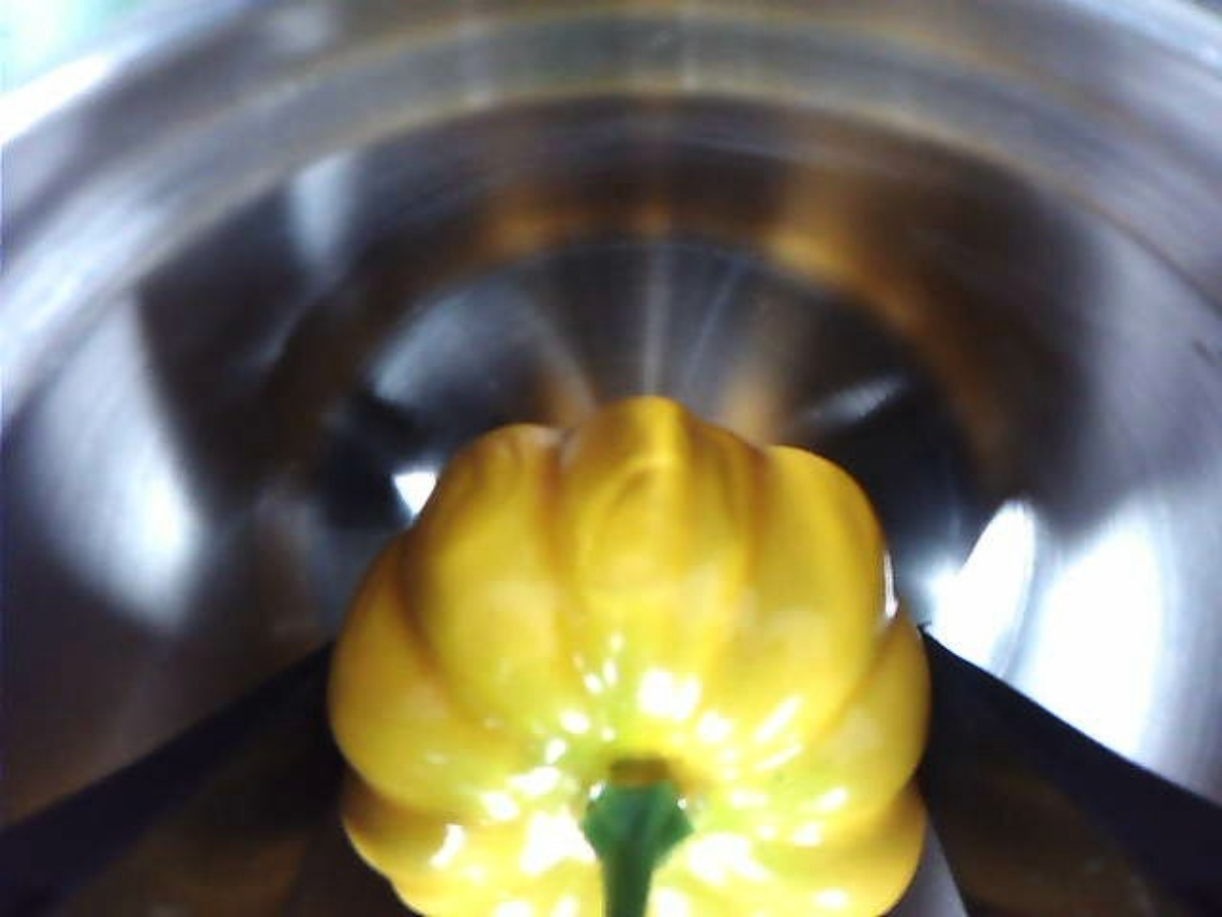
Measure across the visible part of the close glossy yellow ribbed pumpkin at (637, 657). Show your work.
Actual size ≈ 7.0 cm
Endpoints: (335, 657), (925, 657)
Size in pixels = 925 - 335 = 590 px
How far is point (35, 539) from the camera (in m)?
0.12
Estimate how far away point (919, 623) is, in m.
0.15
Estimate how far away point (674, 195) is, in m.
0.13
